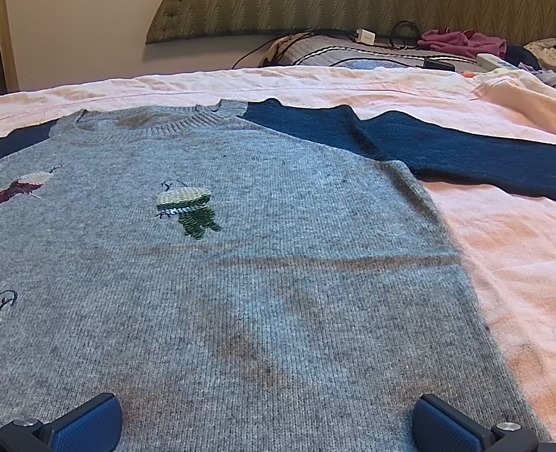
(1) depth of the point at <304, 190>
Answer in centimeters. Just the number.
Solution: 26.7
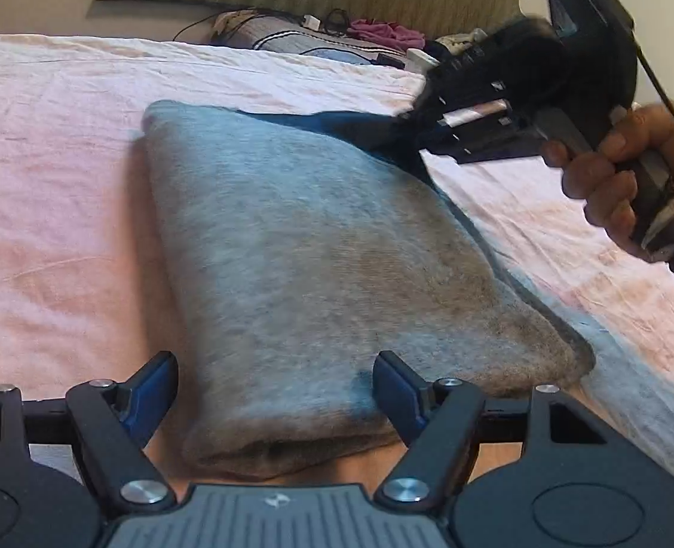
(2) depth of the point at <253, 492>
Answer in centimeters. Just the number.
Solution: 6.1
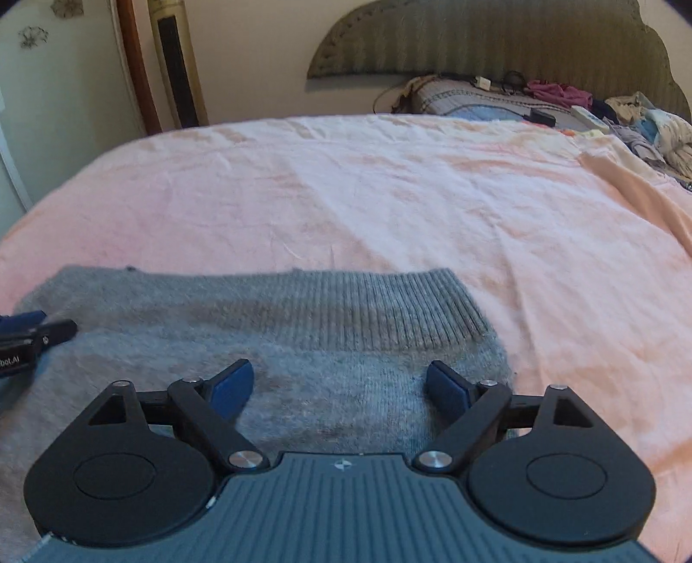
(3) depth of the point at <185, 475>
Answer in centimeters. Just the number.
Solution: 5.0
